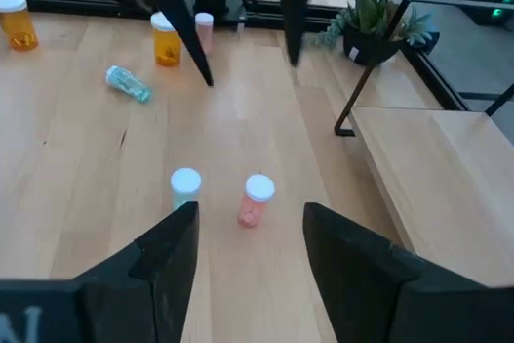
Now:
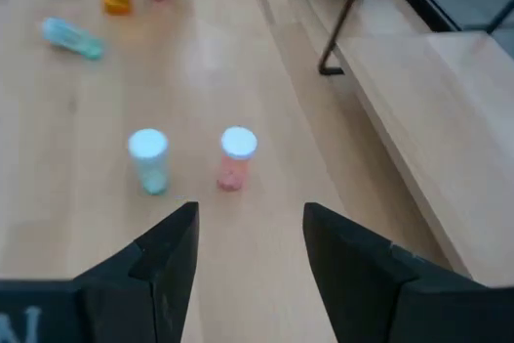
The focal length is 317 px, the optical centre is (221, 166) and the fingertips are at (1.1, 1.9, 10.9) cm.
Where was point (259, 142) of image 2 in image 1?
[277, 189]
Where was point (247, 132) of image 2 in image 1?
[267, 179]
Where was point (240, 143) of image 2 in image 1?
[260, 188]
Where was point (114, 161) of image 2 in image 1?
[153, 191]
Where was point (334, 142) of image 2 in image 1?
[341, 195]
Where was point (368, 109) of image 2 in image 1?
[371, 167]
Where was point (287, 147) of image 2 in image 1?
[300, 195]
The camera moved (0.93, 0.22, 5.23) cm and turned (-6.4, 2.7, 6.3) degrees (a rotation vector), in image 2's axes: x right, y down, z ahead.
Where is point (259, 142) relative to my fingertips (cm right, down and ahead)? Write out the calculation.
Same point in image 1: (277, 189)
Lens distortion: small
With the camera's turn undone = (277, 189) rotated by (6.4, -2.7, -6.3) degrees = (262, 148)
Parallax in y = 148 - 142 = 6 px, too small to triangulate
Depth by eye ≈ 31.4 cm
Right of the camera = (x - centre x) · depth / focal length = (259 - 221) · 31.4 / 317 = 3.8 cm
Down from the camera = (y - centre y) · depth / focal length = (142 - 166) · 31.4 / 317 = -2.4 cm
Offset = (right, down, depth) - fingertips = (3.8, -2.4, 31.4) - (1.1, 1.9, 10.9) = (2.7, -4.3, 20.5) cm
Would the fingertips close on that exact spot? no
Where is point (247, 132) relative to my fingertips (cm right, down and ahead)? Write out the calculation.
Same point in image 1: (267, 179)
Lens distortion: small
With the camera's turn undone = (267, 179) rotated by (6.4, -2.7, -6.3) degrees = (251, 139)
Parallax in y = 139 - 132 = 7 px, too small to triangulate
Depth by eye ≈ 24.1 cm
Right of the camera = (x - centre x) · depth / focal length = (247 - 221) · 24.1 / 317 = 2.0 cm
Down from the camera = (y - centre y) · depth / focal length = (132 - 166) · 24.1 / 317 = -2.6 cm
Offset = (right, down, depth) - fingertips = (2.0, -2.6, 24.1) - (1.1, 1.9, 10.9) = (0.9, -4.5, 13.2) cm
Would the fingertips close on that exact spot? no
